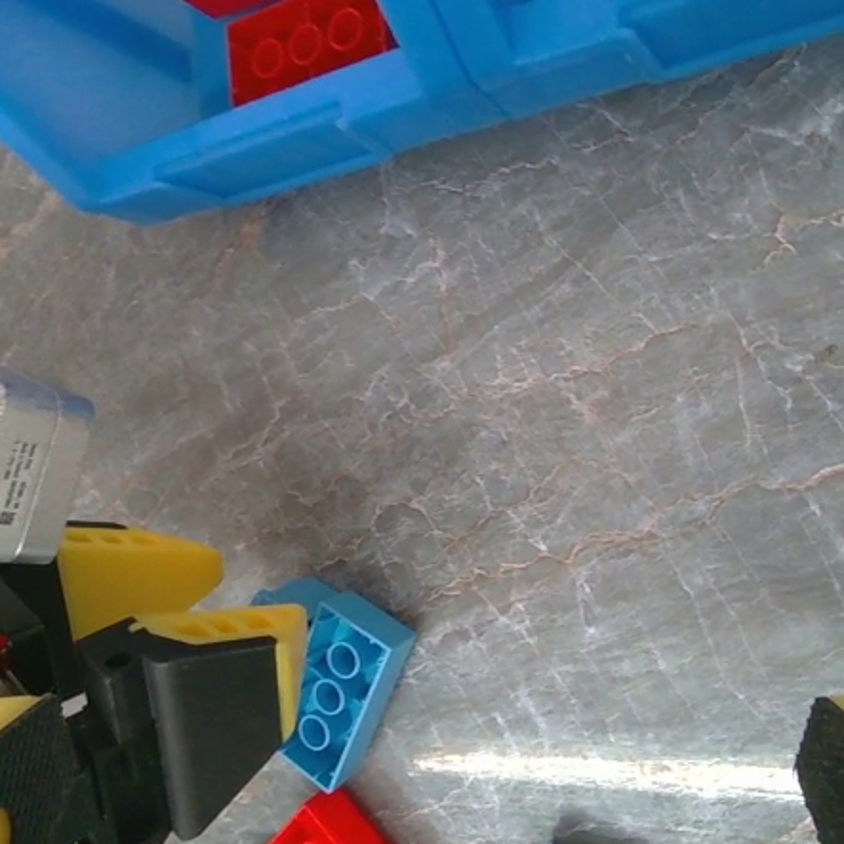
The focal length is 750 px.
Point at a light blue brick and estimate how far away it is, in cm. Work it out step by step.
Position in the image: (361, 646)
Edges: (307, 775), (372, 605)
Size in the image = √((372 − 307)² + (775 − 605)²) = 182 px
Actual size ≈ 6.7 cm
Depth = focal length × actual size / size in the image = 750 × 6.7 / 182 = 27.6 cm
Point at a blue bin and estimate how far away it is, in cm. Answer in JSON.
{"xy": [103, 90], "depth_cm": 26.1}
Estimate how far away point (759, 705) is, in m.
0.221
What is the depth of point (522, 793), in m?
0.258
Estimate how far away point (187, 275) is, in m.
0.312
